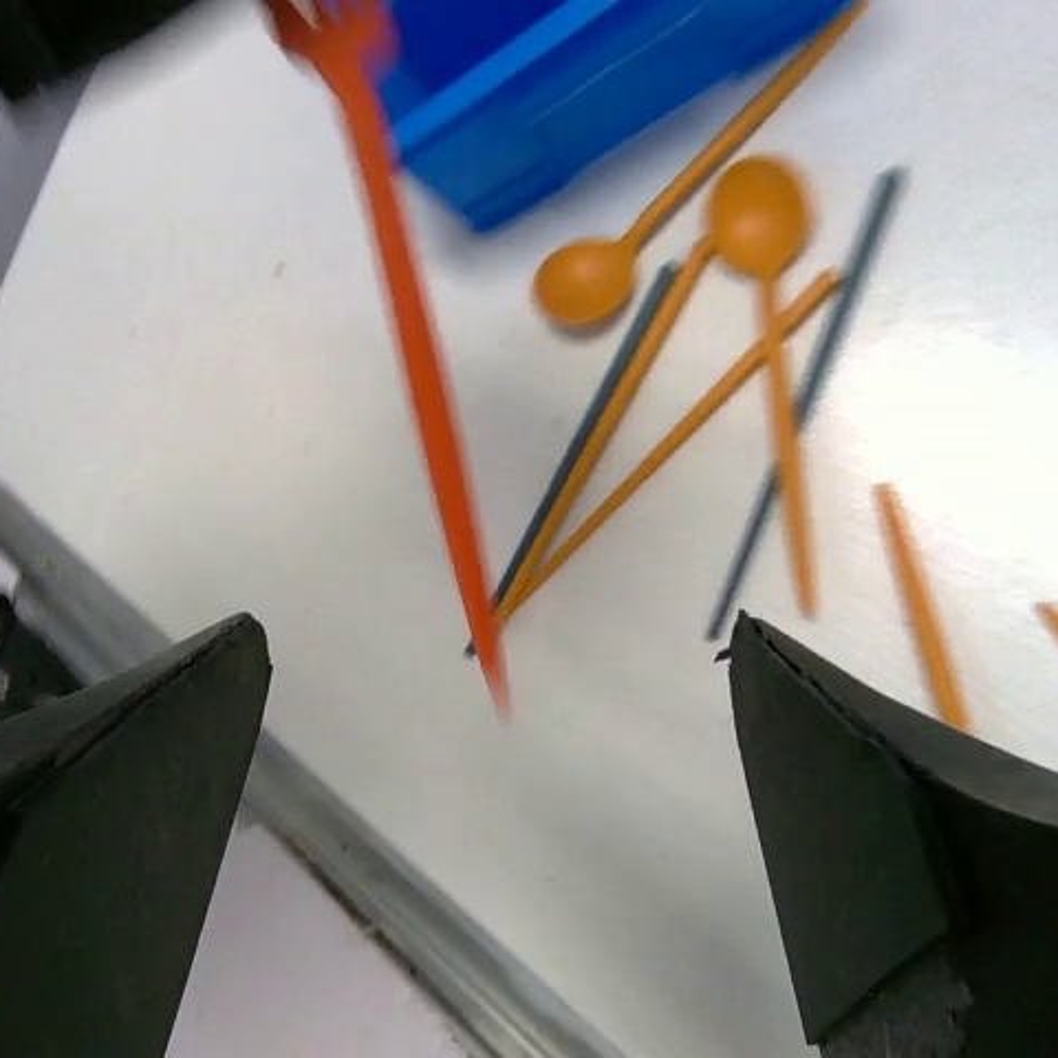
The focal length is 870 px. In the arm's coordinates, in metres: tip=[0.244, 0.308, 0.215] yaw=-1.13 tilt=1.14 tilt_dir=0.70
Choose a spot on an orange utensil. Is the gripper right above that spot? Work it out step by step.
Orange utensil: at (349, 38)
Spot straight below the gripper: (772, 675)
Gap right in the picture: about -0.031 m
Gap up in the picture: about 0.123 m
Picture right, in the arm's axes = (cos(yaw), sin(yaw)) = (cos(-1.13), sin(-1.13)) = (0.427, -0.904)
Picture up, in the arm's axes = (-sin(yaw), cos(yaw)) = (0.904, 0.427)
Move = gap right * picture right + gap up * picture up = -0.031 * (0.427, -0.904) + 0.123 * (0.904, 0.427) = (0.098, 0.081) m
Goal = tip + move = (0.244, 0.308) + (0.098, 0.081) = (0.342, 0.389) m
Length of the move = sqrt(0.098^2 + 0.081^2) = 0.127 m
Lined up (within 0.02 m)? 0.127 >= 0.02, so no
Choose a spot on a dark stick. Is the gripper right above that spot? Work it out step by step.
Dark stick: at (889, 186)
Spot straight below the gripper: (772, 675)
Gap right in the picture: about 0.053 m
Gap up in the picture: about 0.181 m
Picture right, in the arm's axes = (cos(yaw), sin(yaw)) = (cos(-1.13), sin(-1.13)) = (0.427, -0.904)
Picture up, in the arm's axes = (-sin(yaw), cos(yaw)) = (0.904, 0.427)
Move = gap right * picture right + gap up * picture up = 0.053 * (0.427, -0.904) + 0.181 * (0.904, 0.427) = (0.186, 0.029) m
Goal = tip + move = (0.244, 0.308) + (0.186, 0.029) = (0.430, 0.337) m
Length of the move = sqrt(0.186^2 + 0.029^2) = 0.188 m
Lined up (within 0.02 m)? 0.188 >= 0.02, so no
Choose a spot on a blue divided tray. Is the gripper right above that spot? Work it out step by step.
Blue divided tray: at (512, 93)
Spot straight below the gripper: (772, 675)
Gap right in the picture: about -0.067 m
Gap up in the picture: about 0.210 m
Picture right, in the arm's axes = (cos(yaw), sin(yaw)) = (cos(-1.13), sin(-1.13)) = (0.427, -0.904)
Picture up, in the arm's axes = (-sin(yaw), cos(yaw)) = (0.904, 0.427)
Move = gap right * picture right + gap up * picture up = -0.067 * (0.427, -0.904) + 0.210 * (0.904, 0.427) = (0.161, 0.150) m
Goal = tip + move = (0.244, 0.308) + (0.161, 0.150) = (0.405, 0.458) m
Length of the move = sqrt(0.161^2 + 0.150^2) = 0.220 m
Lined up (within 0.02 m)? 0.220 >= 0.02, so no
